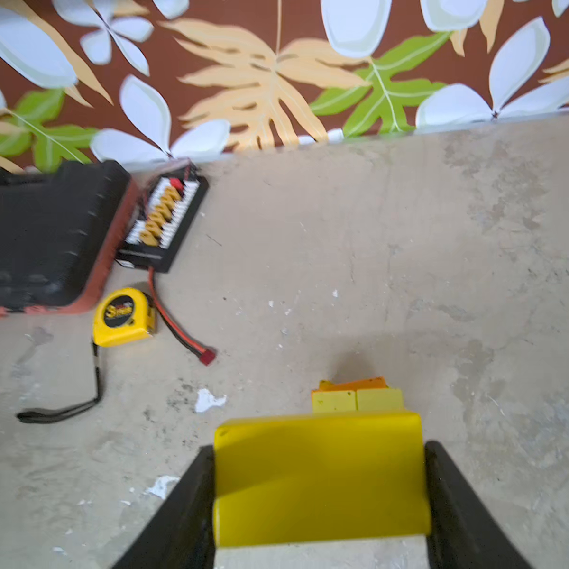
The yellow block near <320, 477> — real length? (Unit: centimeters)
5.6cm

